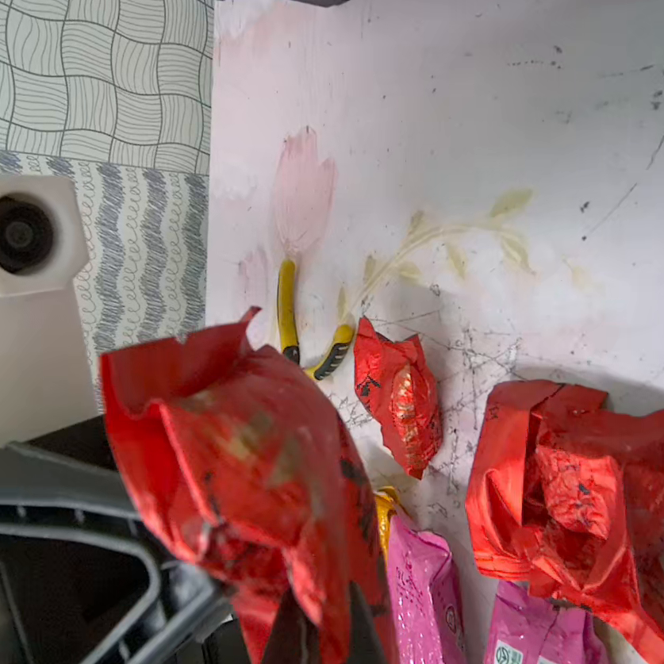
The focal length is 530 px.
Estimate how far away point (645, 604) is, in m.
0.198
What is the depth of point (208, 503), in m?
0.079
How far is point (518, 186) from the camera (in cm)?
27.9
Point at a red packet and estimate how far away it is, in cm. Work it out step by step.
Pixel: (393, 380)
Endpoints: (369, 320), (427, 464)
Size in the image = √((427 − 369)² + (464 − 320)²) = 155 px
Physical size ≈ 9.0 cm
Distance from the camera = focal length × physical size / size in the image = 530 × 9.0 / 155 = 30.8 cm
